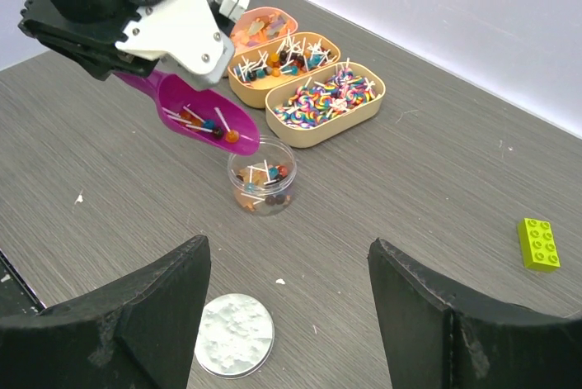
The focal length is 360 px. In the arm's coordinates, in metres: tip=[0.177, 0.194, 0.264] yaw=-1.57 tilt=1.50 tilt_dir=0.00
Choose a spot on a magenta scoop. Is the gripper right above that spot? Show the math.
Magenta scoop: pixel (199, 116)
Going straight down, the gripper lands at: (277, 370)
Gap right in the image ≈ -0.093 m
Gap up in the image ≈ 0.230 m
Image right, in the arm's axes = (cos(yaw), sin(yaw)) = (cos(-1.57), sin(-1.57)) = (0.001, -1.000)
Image up, in the arm's axes = (-sin(yaw), cos(yaw)) = (1.000, 0.001)
Move = gap right × image right + gap up × image up = -0.093 × (0.001, -1.000) + 0.230 × (1.000, 0.001) = (0.230, 0.093) m
Target = tip + move = (0.177, 0.194) + (0.230, 0.093) = (0.407, 0.287) m
Length of the move = √(0.230² + 0.093²) = 0.248 m
Lined up (within 0.02 m)? 0.248 ≥ 0.02, so no
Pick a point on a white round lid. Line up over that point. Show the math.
White round lid: pixel (233, 334)
Going straight down, the gripper lands at: (277, 370)
Gap right in the image ≈ -0.045 m
Gap up in the image ≈ 0.031 m
Image right, in the arm's axes = (cos(yaw), sin(yaw)) = (cos(-1.57), sin(-1.57)) = (0.001, -1.000)
Image up, in the arm's axes = (-sin(yaw), cos(yaw)) = (1.000, 0.001)
Move = gap right × image right + gap up × image up = -0.045 × (0.001, -1.000) + 0.031 × (1.000, 0.001) = (0.031, 0.045) m
Target = tip + move = (0.177, 0.194) + (0.031, 0.045) = (0.208, 0.239) m
Length of the move = √(0.031² + 0.045²) = 0.055 m
Already lined up (within 0.02 m)? 0.055 ≥ 0.02, so no
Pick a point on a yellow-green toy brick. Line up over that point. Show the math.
Yellow-green toy brick: pixel (538, 244)
Going straight down, the gripper lands at: (277, 370)
Gap right in the image ≈ 0.317 m
Gap up in the image ≈ 0.139 m
Image right, in the arm's axes = (cos(yaw), sin(yaw)) = (cos(-1.57), sin(-1.57)) = (0.001, -1.000)
Image up, in the arm's axes = (-sin(yaw), cos(yaw)) = (1.000, 0.001)
Move = gap right × image right + gap up × image up = 0.317 × (0.001, -1.000) + 0.139 × (1.000, 0.001) = (0.139, -0.317) m
Target = tip + move = (0.177, 0.194) + (0.139, -0.317) = (0.316, -0.123) m
Length of the move = √(0.139² + (-0.317)²) = 0.346 m
Already lined up (within 0.02 m)? 0.346 ≥ 0.02, so no
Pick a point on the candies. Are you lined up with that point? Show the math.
Candies: pixel (325, 98)
Going straight down, the gripper lands at: (277, 370)
Gap right in the image ≈ 0.063 m
Gap up in the image ≈ 0.377 m
Image right, in the arm's axes = (cos(yaw), sin(yaw)) = (cos(-1.57), sin(-1.57)) = (0.001, -1.000)
Image up, in the arm's axes = (-sin(yaw), cos(yaw)) = (1.000, 0.001)
Move = gap right × image right + gap up × image up = 0.063 × (0.001, -1.000) + 0.377 × (1.000, 0.001) = (0.377, -0.063) m
Target = tip + move = (0.177, 0.194) + (0.377, -0.063) = (0.554, 0.131) m
Length of the move = √(0.377² + (-0.063)²) = 0.382 m
Lined up (within 0.02 m)? 0.382 ≥ 0.02, so no
